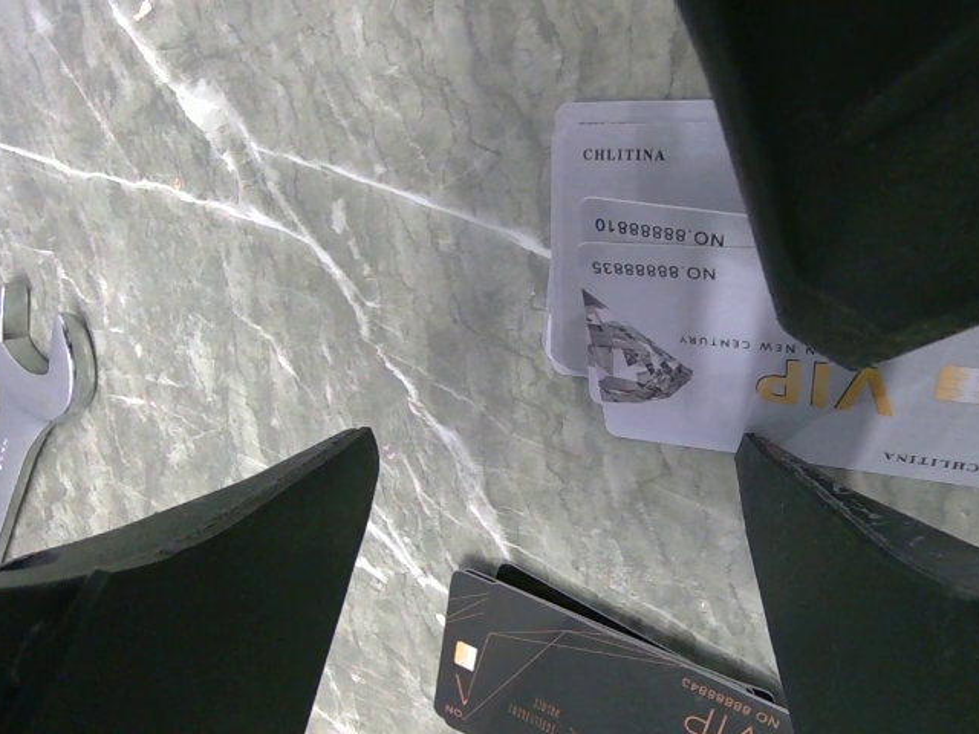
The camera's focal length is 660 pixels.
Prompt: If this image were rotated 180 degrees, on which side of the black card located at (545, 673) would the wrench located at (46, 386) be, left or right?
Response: right

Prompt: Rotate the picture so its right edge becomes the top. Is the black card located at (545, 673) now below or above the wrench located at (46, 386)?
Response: above

